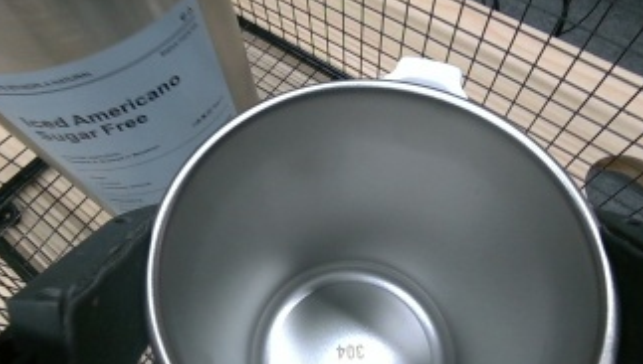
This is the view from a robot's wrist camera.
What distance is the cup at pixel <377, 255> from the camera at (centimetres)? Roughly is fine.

12 centimetres

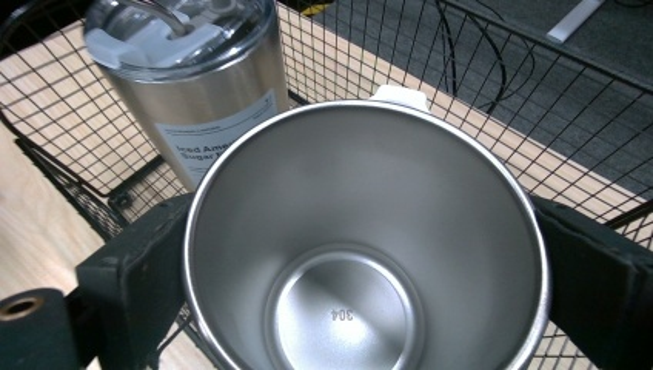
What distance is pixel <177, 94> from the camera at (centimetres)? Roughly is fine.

14 centimetres

